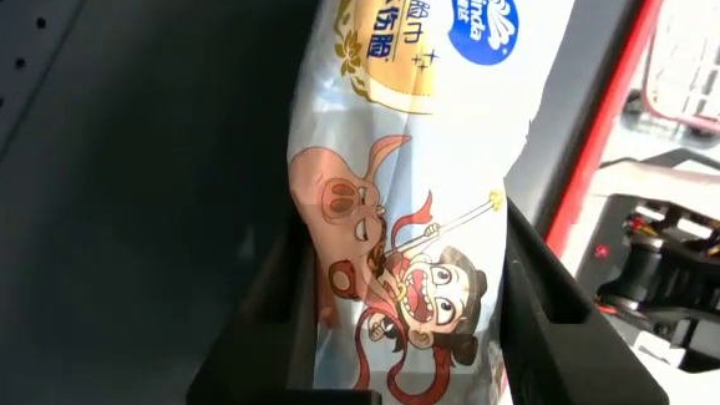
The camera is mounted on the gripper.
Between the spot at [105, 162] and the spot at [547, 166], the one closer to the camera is the spot at [547, 166].
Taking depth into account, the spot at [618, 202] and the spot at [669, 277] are 7.3 inches apart.
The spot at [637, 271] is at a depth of 33.3 inches.
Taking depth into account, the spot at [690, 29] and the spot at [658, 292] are 28.6 inches apart.
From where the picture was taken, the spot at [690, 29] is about 42.3 inches away.
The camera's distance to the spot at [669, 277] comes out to 33.1 inches.
